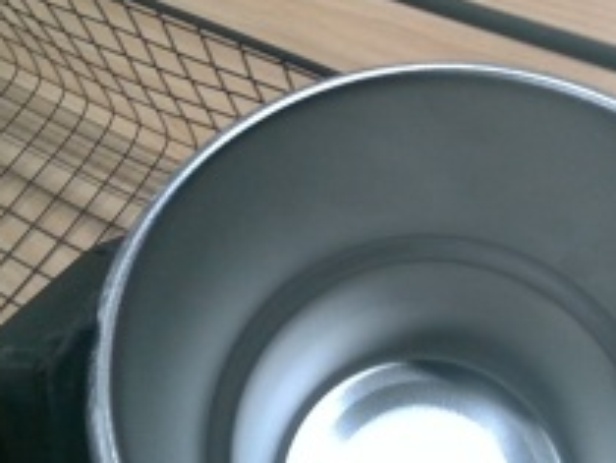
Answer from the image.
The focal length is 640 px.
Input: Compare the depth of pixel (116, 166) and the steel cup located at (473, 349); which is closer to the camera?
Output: steel cup located at (473, 349)
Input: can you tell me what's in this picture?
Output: it's a close look into a round grey metal container with a shiny bottom, next to some dark wire mesh and a light wood-grained surface.
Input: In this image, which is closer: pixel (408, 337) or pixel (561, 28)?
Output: pixel (408, 337)
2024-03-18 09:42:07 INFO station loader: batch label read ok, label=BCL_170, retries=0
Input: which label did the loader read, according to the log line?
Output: the loader read the label BCL_170.
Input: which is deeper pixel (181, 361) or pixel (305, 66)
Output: pixel (305, 66)
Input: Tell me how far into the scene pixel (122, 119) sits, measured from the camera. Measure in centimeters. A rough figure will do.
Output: 26
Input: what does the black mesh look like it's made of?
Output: thin metal wire
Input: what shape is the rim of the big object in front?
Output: its rim is round, though part of it is cut off by the edge of the photo.
